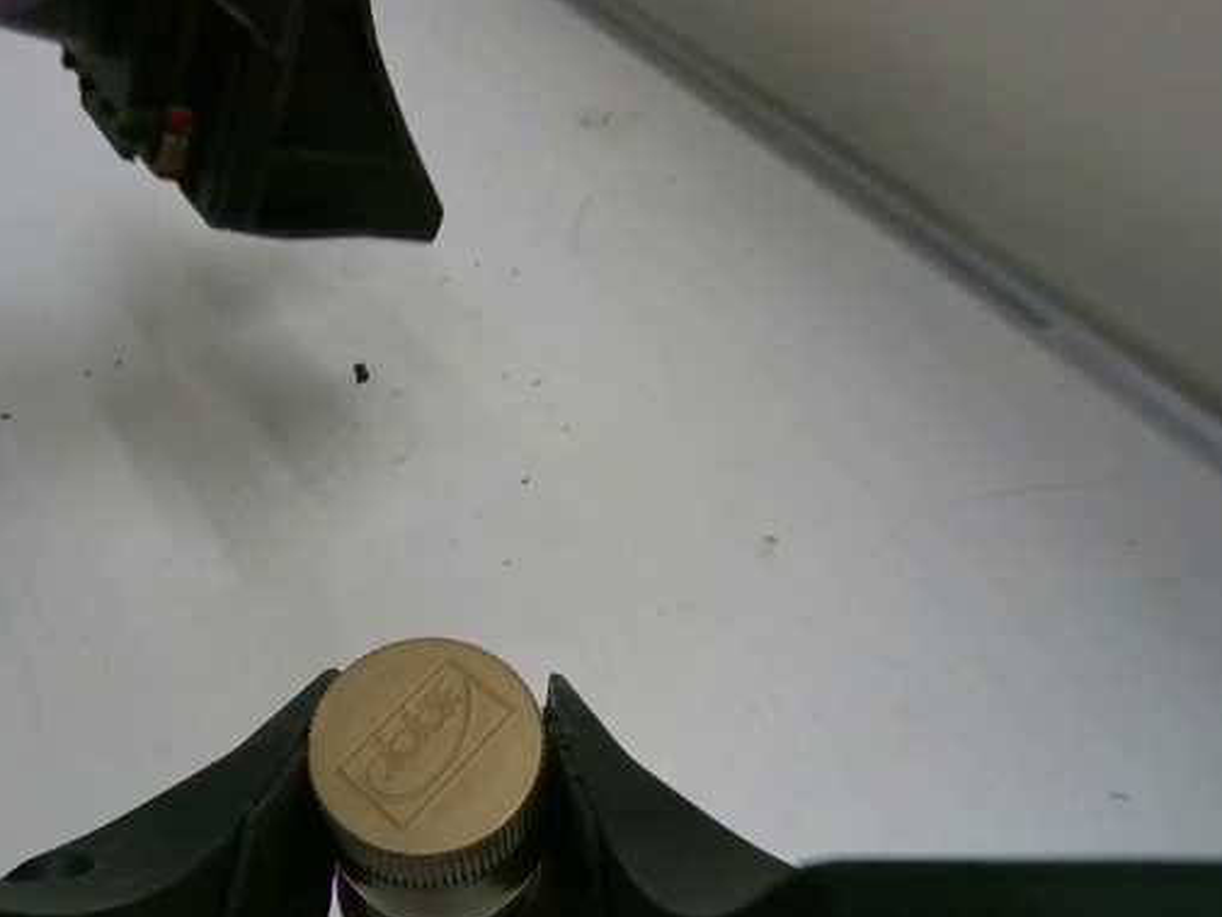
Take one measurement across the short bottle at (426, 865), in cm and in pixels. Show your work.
Real size ≈ 2.4 cm
Edges: (340, 869), (539, 861)
Apparent size = √((539 − 340)² + (869 − 861)²) = 199 px
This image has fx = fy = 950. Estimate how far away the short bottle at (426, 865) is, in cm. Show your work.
Distance from the camera = focal length × real size ÷ apparent size = 950 × 2.4 ÷ 199 = 11.5 cm
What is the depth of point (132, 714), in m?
0.31
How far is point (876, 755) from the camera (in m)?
0.30
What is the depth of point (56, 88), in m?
0.50
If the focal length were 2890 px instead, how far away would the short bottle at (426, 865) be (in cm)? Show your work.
Distance from the camera = focal length × real size ÷ apparent size = 2890 × 2.4 ÷ 199 = 34.9 cm
